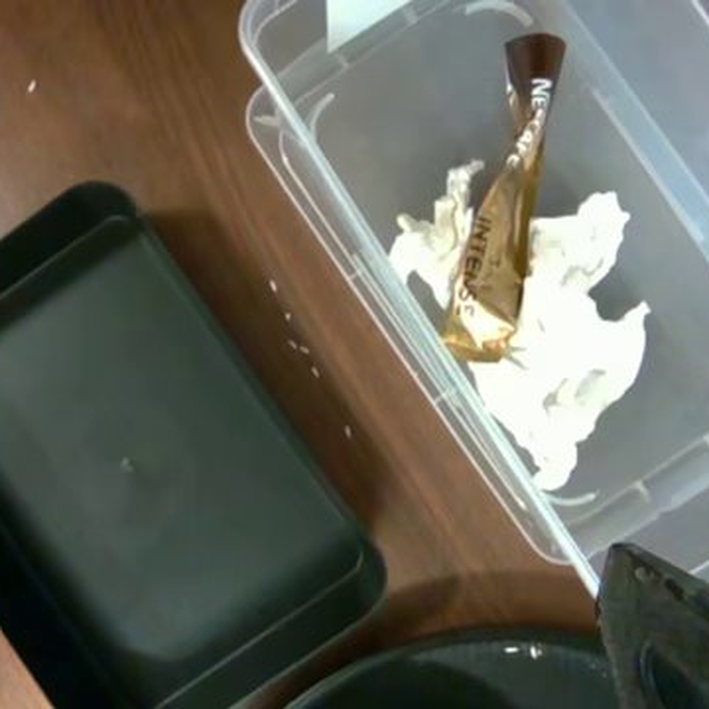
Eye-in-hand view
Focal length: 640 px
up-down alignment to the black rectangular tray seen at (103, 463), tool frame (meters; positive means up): -0.15
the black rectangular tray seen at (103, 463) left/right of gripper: left
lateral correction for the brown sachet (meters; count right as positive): 0.10
